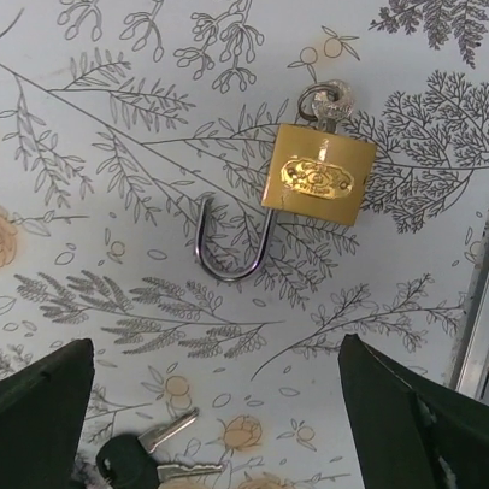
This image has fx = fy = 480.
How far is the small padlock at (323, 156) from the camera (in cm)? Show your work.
True size ≈ 5.0 cm
Endpoints: (310, 215), (340, 81)
Size in pixels = sqrt((340 - 310)^2 + (215 - 81)^2) = 137 px
Depth = focal length * true size / size in pixels = 480 * 5.0 / 137 = 17.5 cm
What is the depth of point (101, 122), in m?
0.183
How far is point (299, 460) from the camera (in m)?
0.226
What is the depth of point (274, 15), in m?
0.169
